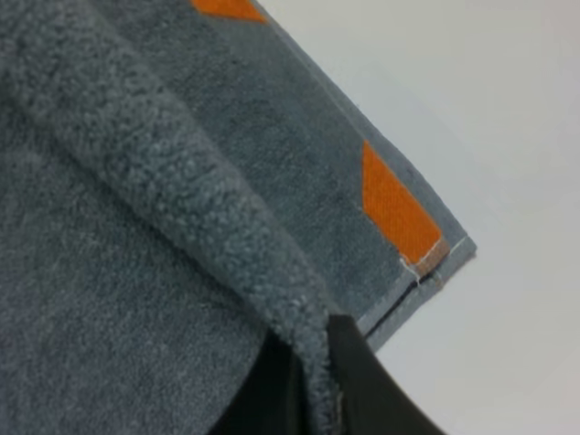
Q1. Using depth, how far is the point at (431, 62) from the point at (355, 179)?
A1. 6.0 centimeters

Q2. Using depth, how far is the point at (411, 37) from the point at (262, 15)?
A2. 6.1 centimeters

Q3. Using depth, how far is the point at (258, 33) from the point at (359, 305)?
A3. 11.1 centimeters

